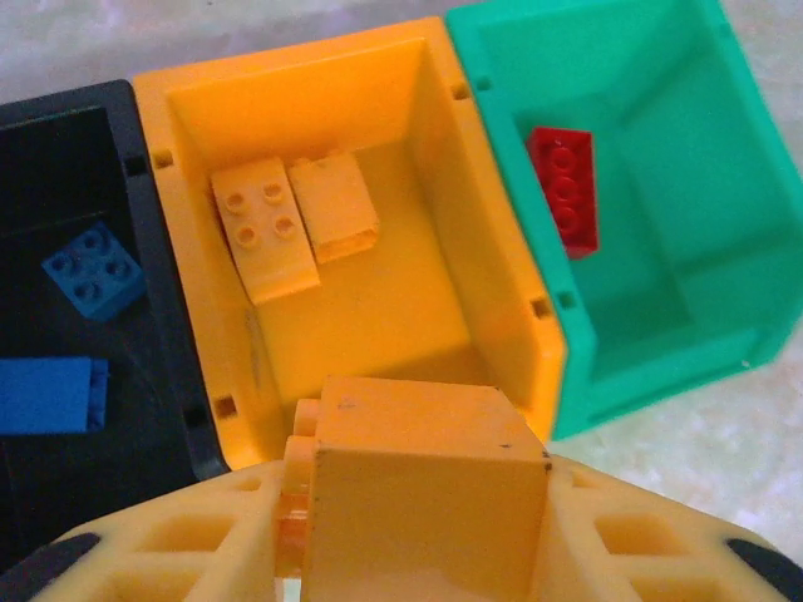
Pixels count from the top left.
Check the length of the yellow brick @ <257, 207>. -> 6.0 cm
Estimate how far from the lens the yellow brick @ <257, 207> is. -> 21.0 cm
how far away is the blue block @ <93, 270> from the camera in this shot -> 21.7 cm
